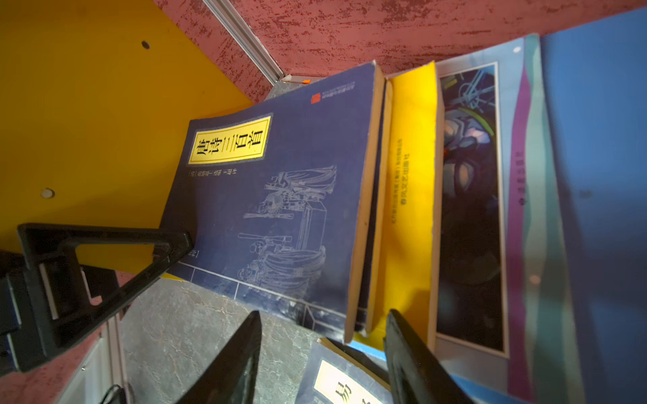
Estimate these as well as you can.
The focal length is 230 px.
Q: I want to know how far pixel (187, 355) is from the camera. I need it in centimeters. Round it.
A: 40
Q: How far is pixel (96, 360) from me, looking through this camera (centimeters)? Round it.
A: 54
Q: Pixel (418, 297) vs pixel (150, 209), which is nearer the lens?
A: pixel (418, 297)
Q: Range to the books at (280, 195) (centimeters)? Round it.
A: 13
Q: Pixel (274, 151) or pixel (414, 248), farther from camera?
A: pixel (274, 151)
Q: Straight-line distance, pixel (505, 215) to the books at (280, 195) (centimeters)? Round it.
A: 12
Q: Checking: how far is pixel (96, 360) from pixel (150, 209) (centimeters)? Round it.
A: 63
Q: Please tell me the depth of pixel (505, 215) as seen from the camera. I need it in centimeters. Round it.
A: 12
